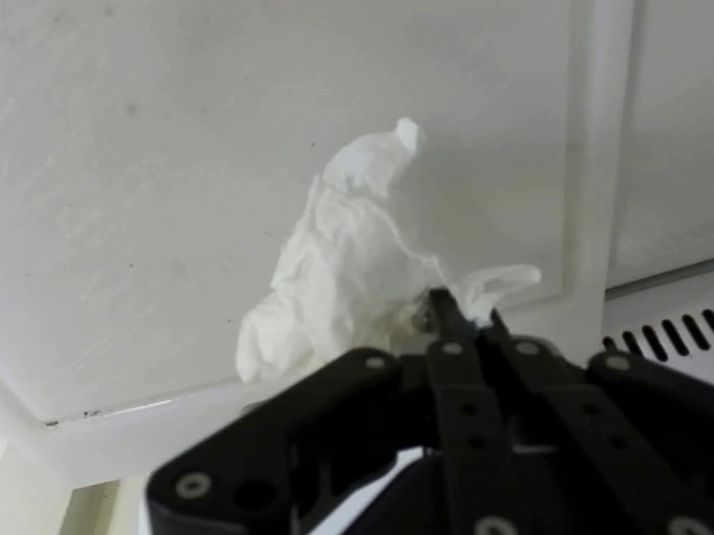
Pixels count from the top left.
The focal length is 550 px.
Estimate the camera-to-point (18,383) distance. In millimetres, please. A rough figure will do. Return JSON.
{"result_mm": 237}

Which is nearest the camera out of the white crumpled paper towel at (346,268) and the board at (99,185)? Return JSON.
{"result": "white crumpled paper towel"}

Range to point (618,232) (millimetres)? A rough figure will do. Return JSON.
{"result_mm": 277}

